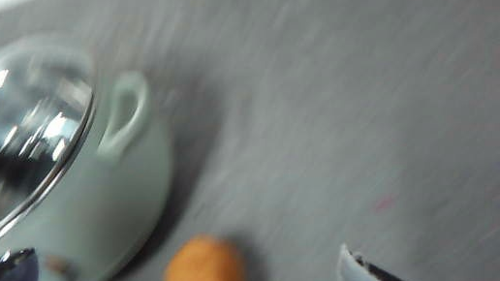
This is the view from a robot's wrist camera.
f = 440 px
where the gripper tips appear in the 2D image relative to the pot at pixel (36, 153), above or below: below
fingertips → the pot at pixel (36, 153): 36 centimetres
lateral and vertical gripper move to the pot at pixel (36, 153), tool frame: left 17 centimetres, down 7 centimetres
